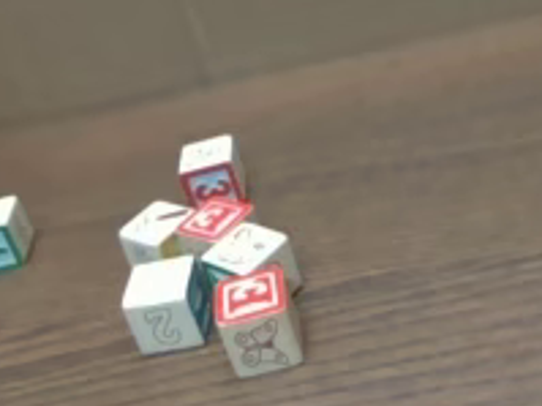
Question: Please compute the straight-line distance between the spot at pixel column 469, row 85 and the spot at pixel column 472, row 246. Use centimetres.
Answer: Straight-line distance, the spot at pixel column 469, row 85 to the spot at pixel column 472, row 246: 15.9 cm.

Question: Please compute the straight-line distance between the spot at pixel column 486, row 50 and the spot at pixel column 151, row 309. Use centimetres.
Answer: Straight-line distance, the spot at pixel column 486, row 50 to the spot at pixel column 151, row 309: 29.8 cm.

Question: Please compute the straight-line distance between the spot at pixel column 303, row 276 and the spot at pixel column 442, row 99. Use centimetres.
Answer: Straight-line distance, the spot at pixel column 303, row 276 to the spot at pixel column 442, row 99: 16.6 cm.

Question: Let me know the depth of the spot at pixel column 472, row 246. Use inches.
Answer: The camera sees the spot at pixel column 472, row 246 at a depth of 16.1 in.

